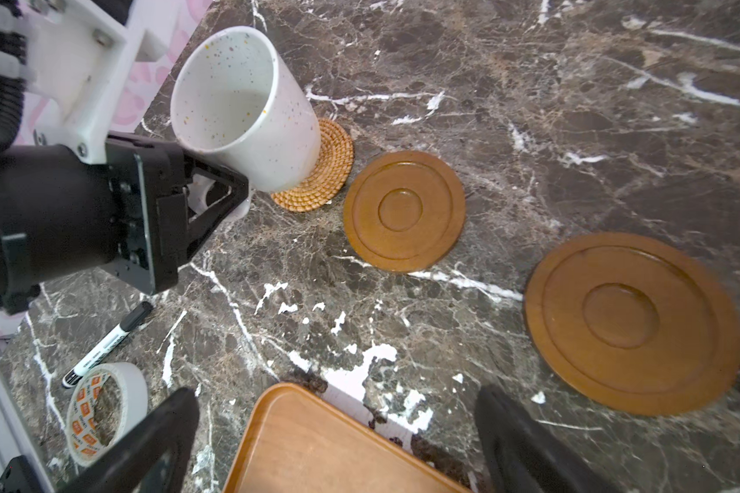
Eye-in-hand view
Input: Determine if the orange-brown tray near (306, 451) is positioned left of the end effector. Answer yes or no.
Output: yes
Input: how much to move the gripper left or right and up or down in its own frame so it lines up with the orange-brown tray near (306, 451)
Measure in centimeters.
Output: left 2.1, then down 17.6
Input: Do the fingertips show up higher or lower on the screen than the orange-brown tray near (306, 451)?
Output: higher
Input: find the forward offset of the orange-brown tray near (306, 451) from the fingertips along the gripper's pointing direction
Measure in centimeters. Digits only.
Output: 8.2
